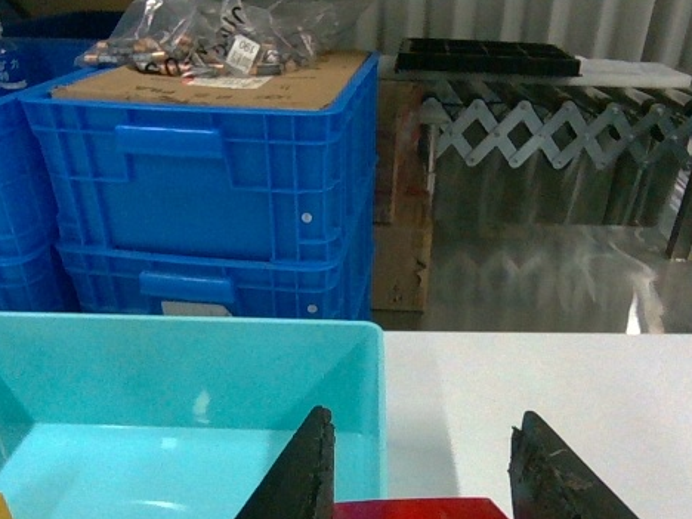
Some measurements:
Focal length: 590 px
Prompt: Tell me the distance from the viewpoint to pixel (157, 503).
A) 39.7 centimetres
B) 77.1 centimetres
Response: A)

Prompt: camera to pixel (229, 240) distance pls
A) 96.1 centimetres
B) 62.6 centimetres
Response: B)

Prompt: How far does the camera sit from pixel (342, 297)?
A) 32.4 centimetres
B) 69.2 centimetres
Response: B)

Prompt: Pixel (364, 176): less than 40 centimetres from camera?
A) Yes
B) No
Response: B)

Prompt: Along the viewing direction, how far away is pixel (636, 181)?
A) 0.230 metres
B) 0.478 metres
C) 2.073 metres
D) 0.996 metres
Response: C)

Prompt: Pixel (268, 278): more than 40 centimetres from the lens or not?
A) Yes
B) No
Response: A)

